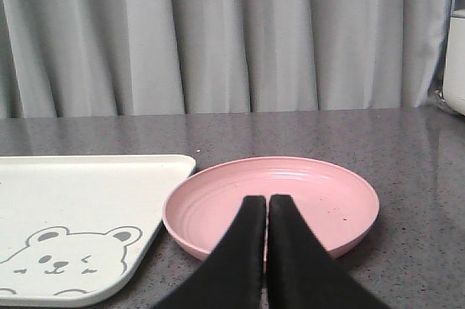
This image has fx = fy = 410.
find the forward offset of the pink plate from the fingertips along the gripper's pointing direction
No need to be exact. 265 mm
How far across, left or right, is the pink plate from the jaws? No need to be exact. right: 74 mm
